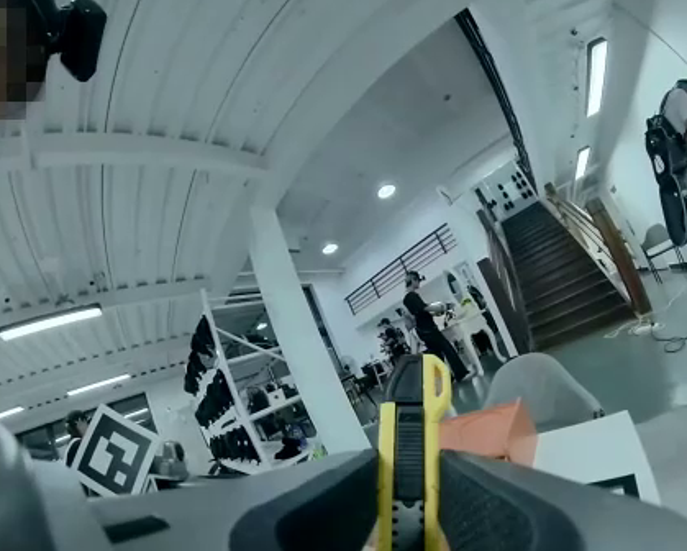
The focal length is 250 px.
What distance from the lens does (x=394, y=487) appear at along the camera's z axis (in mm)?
79

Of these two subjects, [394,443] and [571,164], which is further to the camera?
[571,164]

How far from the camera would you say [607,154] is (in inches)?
99.78

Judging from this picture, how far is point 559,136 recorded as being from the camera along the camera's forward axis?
8.474 ft

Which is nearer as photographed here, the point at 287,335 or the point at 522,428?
the point at 522,428

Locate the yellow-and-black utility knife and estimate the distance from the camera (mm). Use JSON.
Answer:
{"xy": [410, 459], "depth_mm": 84}

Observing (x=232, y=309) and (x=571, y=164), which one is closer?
(x=232, y=309)

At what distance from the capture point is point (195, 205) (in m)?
2.356

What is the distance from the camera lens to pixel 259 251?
86.11 inches

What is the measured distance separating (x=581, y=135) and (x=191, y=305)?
650.6 cm

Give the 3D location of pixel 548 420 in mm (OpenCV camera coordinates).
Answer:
(688, 480, 556)

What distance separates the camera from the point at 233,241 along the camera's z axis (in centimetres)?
273.8

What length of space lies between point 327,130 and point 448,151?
19.813ft

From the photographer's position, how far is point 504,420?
0.901 feet

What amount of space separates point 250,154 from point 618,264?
3557 millimetres

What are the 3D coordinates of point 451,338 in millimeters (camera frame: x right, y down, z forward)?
(1500, 860, 3150)

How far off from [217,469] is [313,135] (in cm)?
417.2

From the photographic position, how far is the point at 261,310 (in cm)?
234.3
